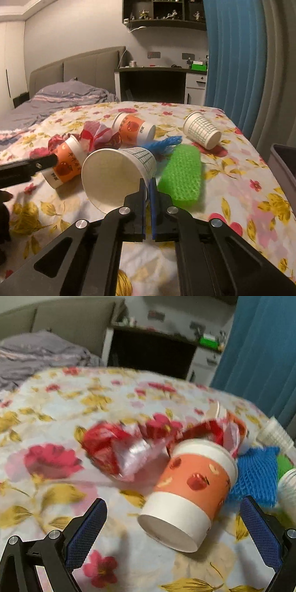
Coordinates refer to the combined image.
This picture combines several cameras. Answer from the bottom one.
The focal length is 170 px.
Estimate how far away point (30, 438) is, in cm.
17.3
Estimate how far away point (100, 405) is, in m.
0.287
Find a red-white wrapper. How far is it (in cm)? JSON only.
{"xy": [115, 448], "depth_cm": 16.2}
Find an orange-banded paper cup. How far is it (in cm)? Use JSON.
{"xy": [187, 495], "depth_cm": 11.6}
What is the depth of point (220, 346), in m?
1.376
